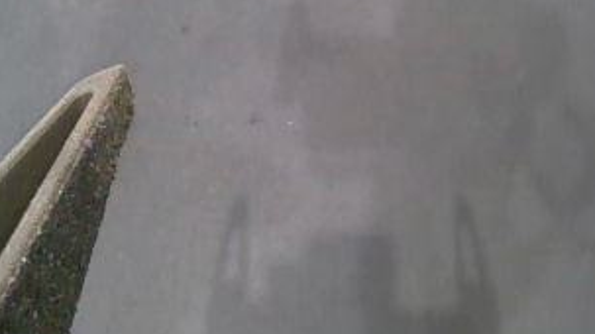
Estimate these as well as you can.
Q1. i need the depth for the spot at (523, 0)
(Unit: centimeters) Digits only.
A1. 30.6

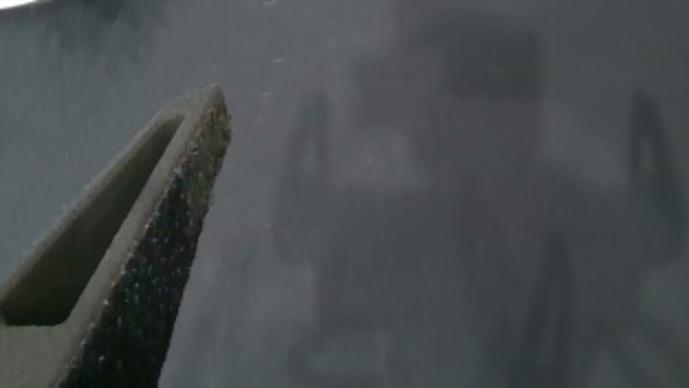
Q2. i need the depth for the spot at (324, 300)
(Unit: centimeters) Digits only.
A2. 25.0

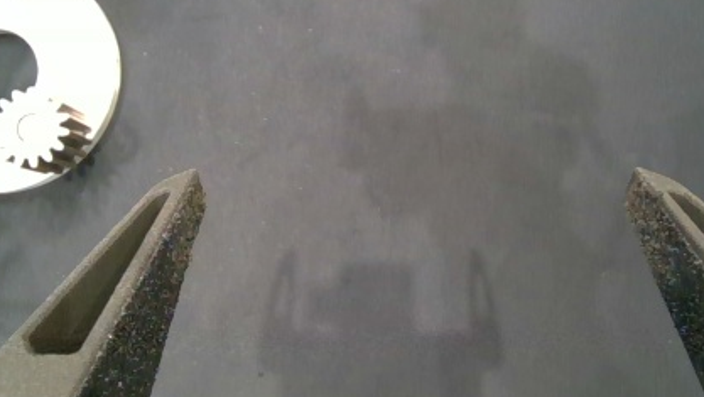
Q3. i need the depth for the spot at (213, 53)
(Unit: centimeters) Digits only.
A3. 32.4

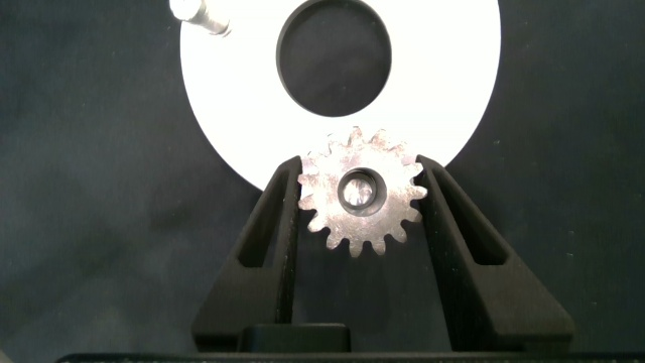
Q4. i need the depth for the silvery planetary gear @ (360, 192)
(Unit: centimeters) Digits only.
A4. 11.3

